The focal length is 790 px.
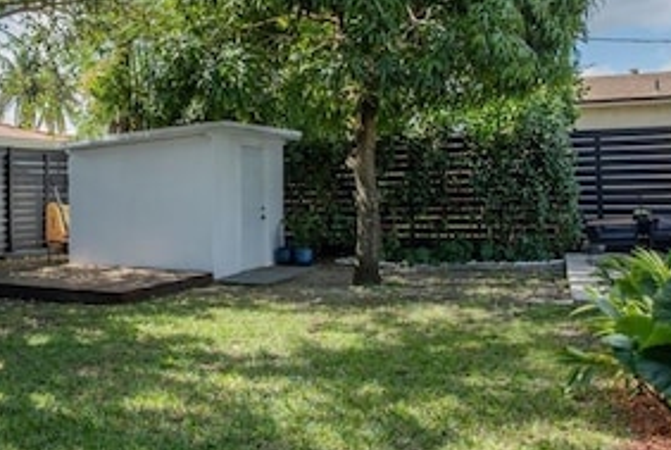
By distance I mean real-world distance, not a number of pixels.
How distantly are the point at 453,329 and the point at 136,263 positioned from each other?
5651 millimetres

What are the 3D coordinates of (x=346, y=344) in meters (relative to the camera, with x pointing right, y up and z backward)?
(0.05, -0.97, -6.82)

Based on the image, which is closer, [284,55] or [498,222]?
[284,55]

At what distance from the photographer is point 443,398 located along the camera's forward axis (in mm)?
5184

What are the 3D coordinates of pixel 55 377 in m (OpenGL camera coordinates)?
(-1.96, -1.08, -5.39)

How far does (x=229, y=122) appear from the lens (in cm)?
1068

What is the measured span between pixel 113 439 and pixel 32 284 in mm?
5843

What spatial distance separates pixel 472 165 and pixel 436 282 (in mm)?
3010

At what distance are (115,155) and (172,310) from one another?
13.1ft

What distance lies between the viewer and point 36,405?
4.70 metres

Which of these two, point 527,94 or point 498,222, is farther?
point 498,222

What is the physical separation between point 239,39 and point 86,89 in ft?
11.6

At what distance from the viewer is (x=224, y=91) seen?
10365mm

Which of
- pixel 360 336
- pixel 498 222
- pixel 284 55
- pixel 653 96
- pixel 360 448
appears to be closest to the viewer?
pixel 360 448

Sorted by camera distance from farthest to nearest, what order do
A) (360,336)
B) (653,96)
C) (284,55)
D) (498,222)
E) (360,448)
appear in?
(653,96)
(498,222)
(284,55)
(360,336)
(360,448)

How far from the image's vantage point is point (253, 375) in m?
5.67

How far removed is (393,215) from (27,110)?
6.96 metres

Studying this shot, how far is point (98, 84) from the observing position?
11693 mm

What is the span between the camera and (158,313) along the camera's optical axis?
8.25 m

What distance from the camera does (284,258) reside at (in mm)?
12809

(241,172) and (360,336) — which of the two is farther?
(241,172)

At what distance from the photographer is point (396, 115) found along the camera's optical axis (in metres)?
10.0

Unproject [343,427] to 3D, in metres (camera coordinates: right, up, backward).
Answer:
(0.01, -1.10, -4.58)
